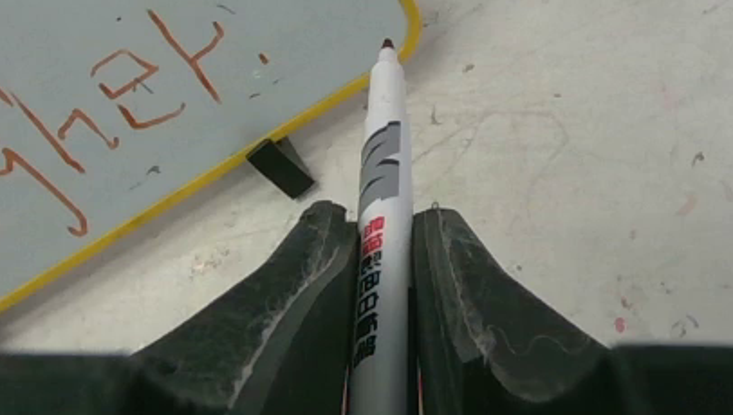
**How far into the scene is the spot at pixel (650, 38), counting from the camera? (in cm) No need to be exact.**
roughly 33 cm

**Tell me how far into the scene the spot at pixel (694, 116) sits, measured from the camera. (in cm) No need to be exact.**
roughly 31 cm

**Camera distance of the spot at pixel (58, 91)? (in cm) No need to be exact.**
roughly 30 cm

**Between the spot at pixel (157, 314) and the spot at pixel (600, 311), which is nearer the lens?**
the spot at pixel (600, 311)

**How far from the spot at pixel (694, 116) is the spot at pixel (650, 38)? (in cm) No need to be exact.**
roughly 4 cm

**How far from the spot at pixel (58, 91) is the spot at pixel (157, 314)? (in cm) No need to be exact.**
roughly 11 cm

